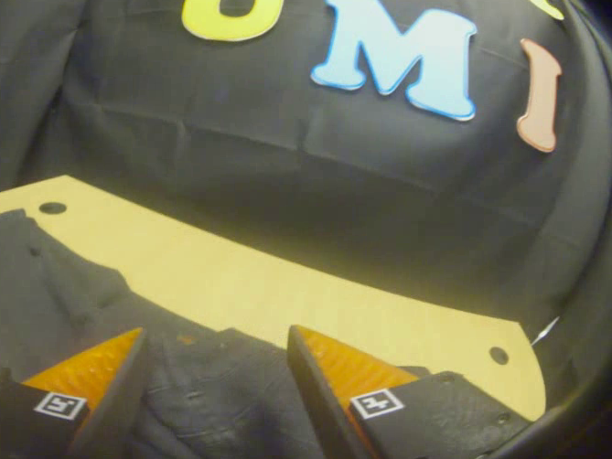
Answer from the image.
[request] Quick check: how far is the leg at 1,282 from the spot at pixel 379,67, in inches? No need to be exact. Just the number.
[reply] 31
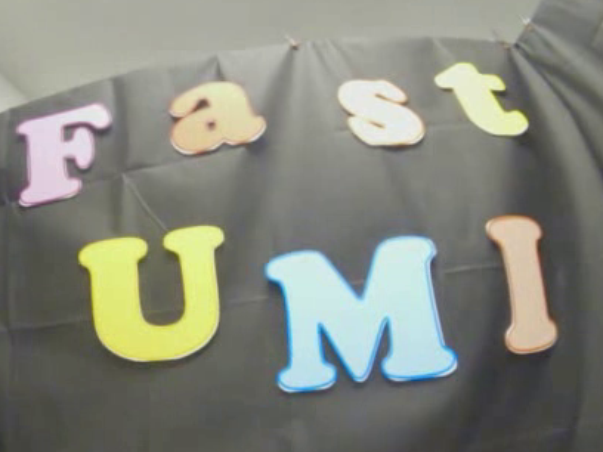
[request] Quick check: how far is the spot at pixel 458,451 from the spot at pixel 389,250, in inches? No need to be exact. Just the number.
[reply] 17
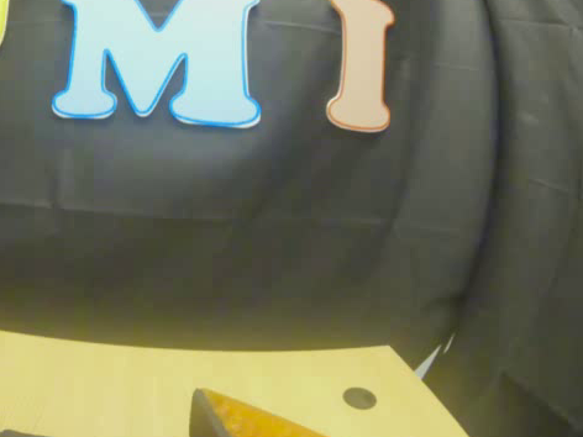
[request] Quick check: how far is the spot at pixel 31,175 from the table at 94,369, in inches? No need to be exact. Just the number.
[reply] 16
